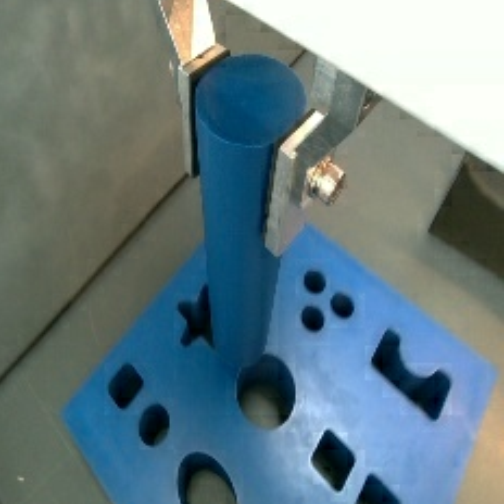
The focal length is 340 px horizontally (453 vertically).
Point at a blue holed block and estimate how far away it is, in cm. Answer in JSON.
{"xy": [383, 407], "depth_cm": 24.0}
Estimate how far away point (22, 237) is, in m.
0.320
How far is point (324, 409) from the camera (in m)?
0.242
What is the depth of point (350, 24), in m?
0.074
